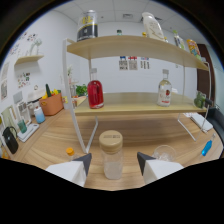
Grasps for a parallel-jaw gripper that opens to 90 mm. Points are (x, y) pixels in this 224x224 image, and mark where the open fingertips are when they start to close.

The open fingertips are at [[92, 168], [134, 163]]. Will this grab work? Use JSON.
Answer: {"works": false, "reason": "misses"}

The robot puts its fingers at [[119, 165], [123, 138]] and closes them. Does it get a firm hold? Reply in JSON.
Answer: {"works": true}

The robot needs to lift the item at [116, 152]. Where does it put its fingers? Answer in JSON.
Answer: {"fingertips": [[95, 151], [128, 148]]}

